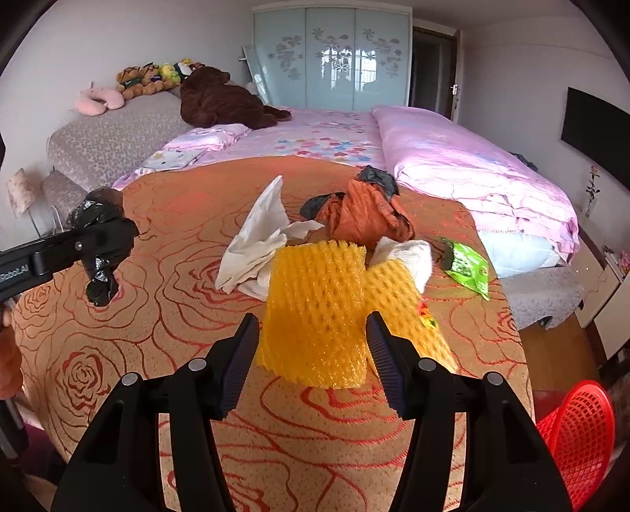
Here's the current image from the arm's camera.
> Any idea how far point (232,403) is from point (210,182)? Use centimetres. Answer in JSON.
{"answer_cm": 36.0}
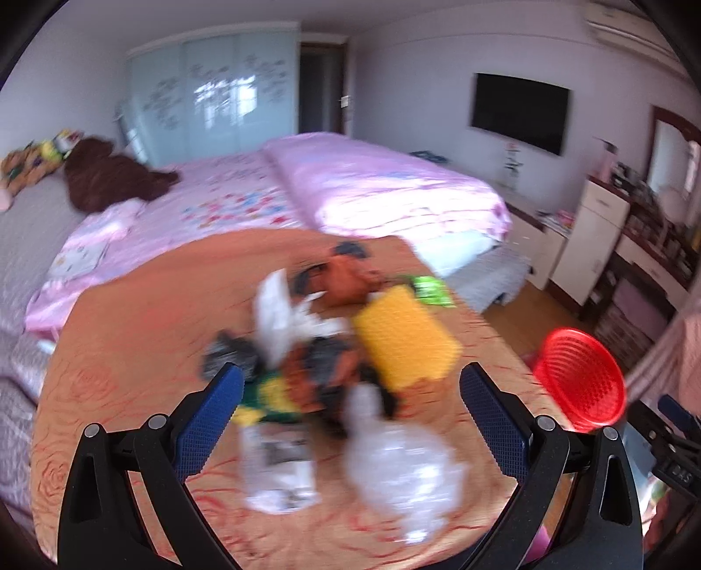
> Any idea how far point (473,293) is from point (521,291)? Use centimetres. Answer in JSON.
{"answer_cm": 64.9}
